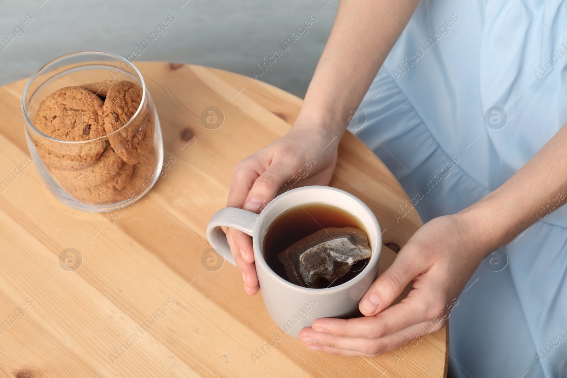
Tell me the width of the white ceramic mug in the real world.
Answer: About 3.9 inches
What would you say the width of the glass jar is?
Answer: About 4.1 inches
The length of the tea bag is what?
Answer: About 2.4 inches
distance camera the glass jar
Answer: About 19.4 inches
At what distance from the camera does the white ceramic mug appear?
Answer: About 16.7 inches
